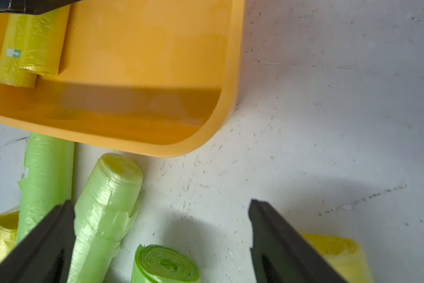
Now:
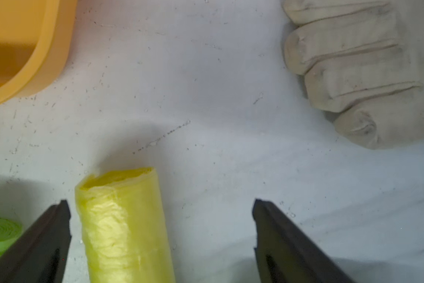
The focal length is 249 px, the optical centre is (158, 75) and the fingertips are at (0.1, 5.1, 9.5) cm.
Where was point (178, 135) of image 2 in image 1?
[388, 201]
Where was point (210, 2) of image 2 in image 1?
[422, 20]
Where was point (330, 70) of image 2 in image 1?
out of view
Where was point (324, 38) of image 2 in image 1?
out of view
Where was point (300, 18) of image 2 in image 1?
out of view
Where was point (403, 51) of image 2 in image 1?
out of view
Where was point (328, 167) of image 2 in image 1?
out of view
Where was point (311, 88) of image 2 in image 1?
out of view
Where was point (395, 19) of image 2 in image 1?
out of view
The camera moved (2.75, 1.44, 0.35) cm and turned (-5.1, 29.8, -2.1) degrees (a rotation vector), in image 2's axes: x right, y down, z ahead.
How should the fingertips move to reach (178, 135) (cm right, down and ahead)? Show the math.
In image 1: (388, 201)
Lens distortion: small
Corrected for the turn = (388, 201) rotated by (5.1, -29.8, 2.1) degrees = (209, 152)
Shift in x = 209 - 178 = 31 px
Pixels from centre = 209 - 158 = 51 px
Depth = (focal length * move right - pixels from centre * move ahead) / shift = (249 * 2.75 - 51 * 0.35) / 31 = (684.75 - 17.85) / 31 = 666.9 / 31 = 21.5 cm
Right of the camera: about 1.8 cm
Down from the camera: about 4.8 cm
Offset = (right, down, depth) - fingertips = (1.8, 4.8, 21.5) - (0.1, 5.1, 9.5) = (1.7, -0.3, 12.0) cm
Would the fingertips close on that exact spot? no
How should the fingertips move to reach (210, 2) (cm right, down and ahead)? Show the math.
In image 1: (422, 20)
Lens distortion: small
Corrected for the turn = (422, 20) rotated by (5.1, -29.8, 2.1) degrees = (237, 20)
Shift in x = 237 - 210 = 27 px
Pixels from centre = 237 - 158 = 79 px
Depth = (focal length * move right - pixels from centre * move ahead) / shift = (249 * 2.75 - 79 * 0.35) / 27 = (684.75 - 27.65) / 27 = 657.1 / 27 = 24.3 cm
Right of the camera: about 5.0 cm
Down from the camera: about -6.6 cm
Offset = (right, down, depth) - fingertips = (5.0, -6.6, 24.3) - (0.1, 5.1, 9.5) = (4.9, -11.7, 14.8) cm
Would the fingertips close on that exact spot? no
